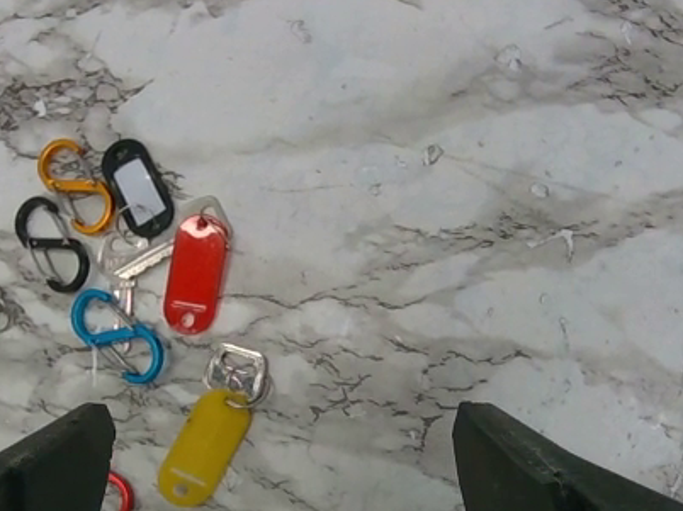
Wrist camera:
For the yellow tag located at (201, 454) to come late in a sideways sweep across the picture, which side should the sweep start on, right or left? Right.
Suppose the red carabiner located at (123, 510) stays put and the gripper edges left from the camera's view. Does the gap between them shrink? Yes.
